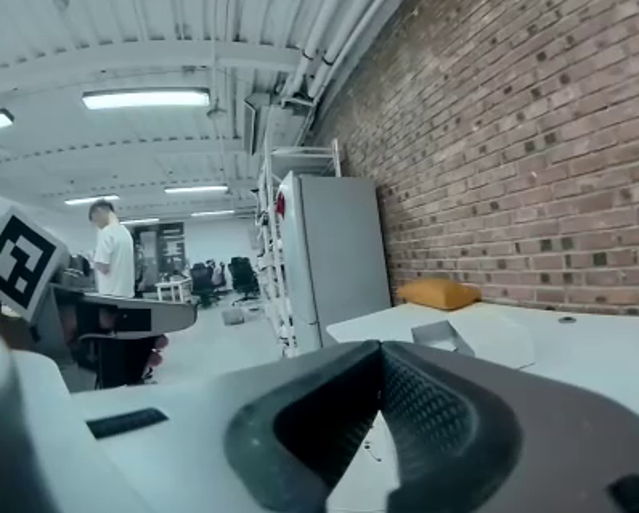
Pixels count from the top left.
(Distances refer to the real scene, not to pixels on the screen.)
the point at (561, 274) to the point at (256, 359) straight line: 273.0 centimetres.
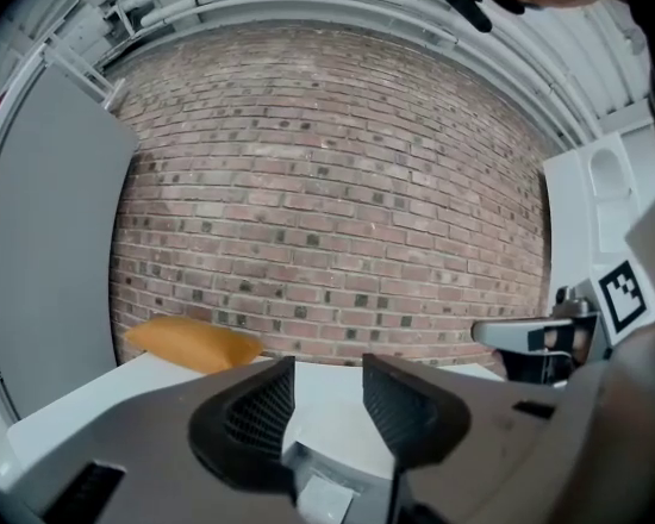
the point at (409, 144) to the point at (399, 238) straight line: 38.0 centimetres.
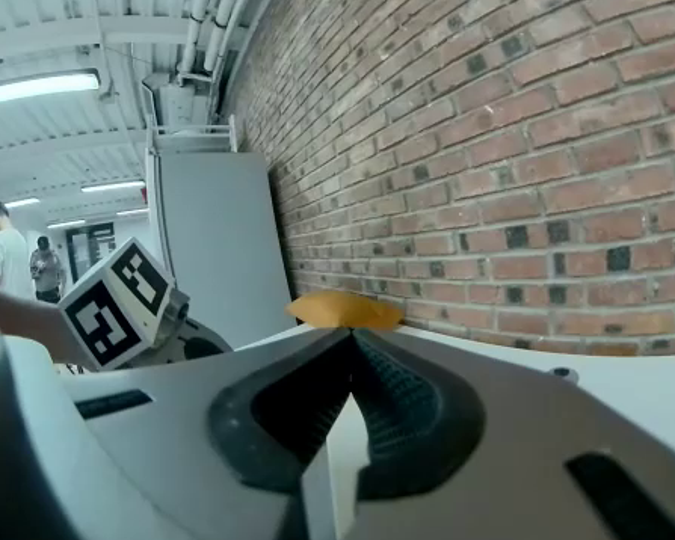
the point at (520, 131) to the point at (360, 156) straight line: 42.5 centimetres.
